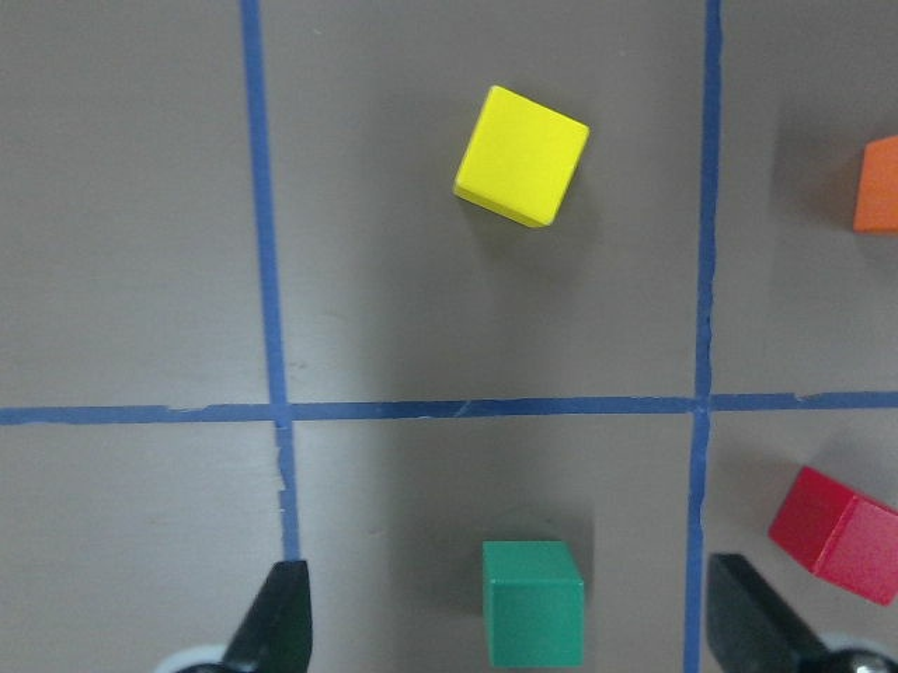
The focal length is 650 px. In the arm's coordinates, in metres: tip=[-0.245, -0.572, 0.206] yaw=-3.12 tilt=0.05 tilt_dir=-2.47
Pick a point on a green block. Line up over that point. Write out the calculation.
Green block: pixel (535, 602)
Spot straight below the gripper: (462, 408)
Gap right in the picture ≈ 0.034 m
Gap up in the picture ≈ -0.094 m
Picture right, in the arm's axes = (cos(yaw), sin(yaw)) = (cos(-3.12), sin(-3.12)) = (-1.000, -0.022)
Picture up, in the arm's axes = (-sin(yaw), cos(yaw)) = (0.022, -1.000)
Move = gap right × picture right + gap up × picture up = 0.034 × (-1.000, -0.022) + (-0.094) × (0.022, -1.000) = (-0.036, 0.093) m
Target = tip + move = (-0.245, -0.572) + (-0.036, 0.093) = (-0.281, -0.479) m
Distance to move = √((-0.036)² + 0.093²) = 0.100 m
Lined up before moving (within 0.02 m)? 0.100 ≥ 0.02, so no
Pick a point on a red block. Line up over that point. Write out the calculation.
Red block: pixel (831, 526)
Spot straight below the gripper: (462, 408)
Gap right in the picture ≈ 0.195 m
Gap up in the picture ≈ -0.061 m
Picture right, in the arm's axes = (cos(yaw), sin(yaw)) = (cos(-3.12), sin(-3.12)) = (-1.000, -0.022)
Picture up, in the arm's axes = (-sin(yaw), cos(yaw)) = (0.022, -1.000)
Move = gap right × picture right + gap up × picture up = 0.195 × (-1.000, -0.022) + (-0.061) × (0.022, -1.000) = (-0.196, 0.057) m
Target = tip + move = (-0.245, -0.572) + (-0.196, 0.057) = (-0.441, -0.515) m
Distance to move = √((-0.196)² + 0.057²) = 0.204 m
Lined up before moving (within 0.02 m)? 0.204 ≥ 0.02, so no
